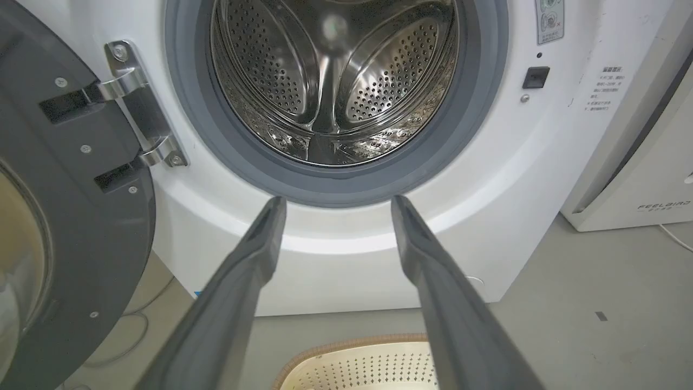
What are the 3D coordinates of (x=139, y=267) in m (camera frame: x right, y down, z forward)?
(-0.240, 0.092, 0.309)

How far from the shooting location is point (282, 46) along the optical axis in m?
0.600

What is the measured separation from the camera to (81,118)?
0.720ft

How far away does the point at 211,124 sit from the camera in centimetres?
29.8

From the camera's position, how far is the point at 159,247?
404mm

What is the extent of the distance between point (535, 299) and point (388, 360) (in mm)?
382

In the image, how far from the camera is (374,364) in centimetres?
42.7

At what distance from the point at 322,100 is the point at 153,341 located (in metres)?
0.676

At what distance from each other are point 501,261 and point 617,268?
0.426m

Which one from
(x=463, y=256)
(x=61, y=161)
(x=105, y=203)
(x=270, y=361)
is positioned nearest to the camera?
(x=61, y=161)

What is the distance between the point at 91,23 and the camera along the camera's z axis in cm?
22.5

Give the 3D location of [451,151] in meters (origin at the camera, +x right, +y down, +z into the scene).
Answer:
(0.132, -0.046, 0.323)

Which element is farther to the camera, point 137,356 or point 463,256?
point 137,356

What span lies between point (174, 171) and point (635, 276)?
0.964 meters

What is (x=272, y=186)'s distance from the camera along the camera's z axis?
1.168 feet

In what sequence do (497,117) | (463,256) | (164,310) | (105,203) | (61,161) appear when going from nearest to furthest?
(61,161) → (105,203) → (497,117) → (463,256) → (164,310)

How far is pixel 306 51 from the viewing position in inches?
23.87

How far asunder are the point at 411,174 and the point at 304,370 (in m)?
0.327

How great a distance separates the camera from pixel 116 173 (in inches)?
10.37

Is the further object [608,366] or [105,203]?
[608,366]

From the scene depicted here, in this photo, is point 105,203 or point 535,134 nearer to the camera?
point 105,203

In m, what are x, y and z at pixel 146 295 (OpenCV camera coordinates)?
(-0.488, 0.264, 0.648)

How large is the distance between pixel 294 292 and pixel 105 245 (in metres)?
0.303
